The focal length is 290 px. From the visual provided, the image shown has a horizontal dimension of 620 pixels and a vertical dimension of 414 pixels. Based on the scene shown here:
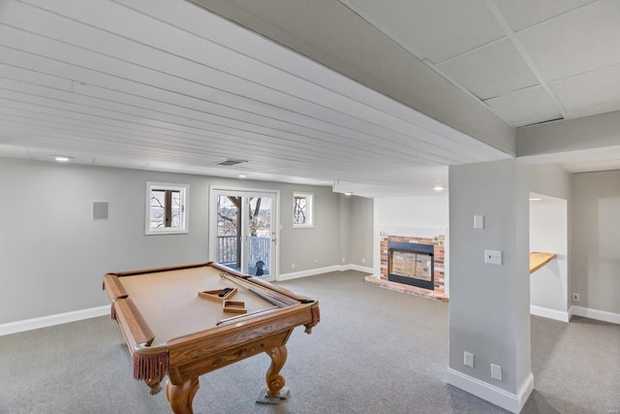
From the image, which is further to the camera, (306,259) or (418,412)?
(306,259)

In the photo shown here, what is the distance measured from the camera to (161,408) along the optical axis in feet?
7.68

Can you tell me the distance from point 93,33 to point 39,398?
3.16 metres

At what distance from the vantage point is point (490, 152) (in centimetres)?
210

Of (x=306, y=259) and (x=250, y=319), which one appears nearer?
(x=250, y=319)

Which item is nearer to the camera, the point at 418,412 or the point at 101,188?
the point at 418,412

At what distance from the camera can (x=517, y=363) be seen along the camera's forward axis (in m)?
2.35

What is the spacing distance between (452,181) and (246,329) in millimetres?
2148

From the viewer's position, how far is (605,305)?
422 cm

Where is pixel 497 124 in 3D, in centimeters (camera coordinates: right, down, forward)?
(128, -56, 202)

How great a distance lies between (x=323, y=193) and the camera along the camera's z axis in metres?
7.27

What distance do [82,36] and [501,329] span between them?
3042mm

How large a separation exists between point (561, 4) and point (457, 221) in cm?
194

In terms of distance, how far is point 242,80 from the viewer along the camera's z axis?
1032 millimetres

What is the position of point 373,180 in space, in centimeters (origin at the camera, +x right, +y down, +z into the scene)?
(88, -36, 409)

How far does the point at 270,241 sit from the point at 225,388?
152 inches

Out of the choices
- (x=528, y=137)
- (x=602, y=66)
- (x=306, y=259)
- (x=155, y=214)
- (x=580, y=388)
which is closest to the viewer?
(x=602, y=66)

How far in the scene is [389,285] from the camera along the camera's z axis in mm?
5980

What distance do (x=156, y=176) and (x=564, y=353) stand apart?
5975 millimetres

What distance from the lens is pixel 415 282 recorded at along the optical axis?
6.10 m

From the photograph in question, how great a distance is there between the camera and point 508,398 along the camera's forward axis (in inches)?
93.1

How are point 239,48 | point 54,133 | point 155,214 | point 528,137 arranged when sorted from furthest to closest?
point 155,214
point 528,137
point 54,133
point 239,48

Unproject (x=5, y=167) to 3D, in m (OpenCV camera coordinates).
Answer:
(-3.84, -0.50, 3.71)
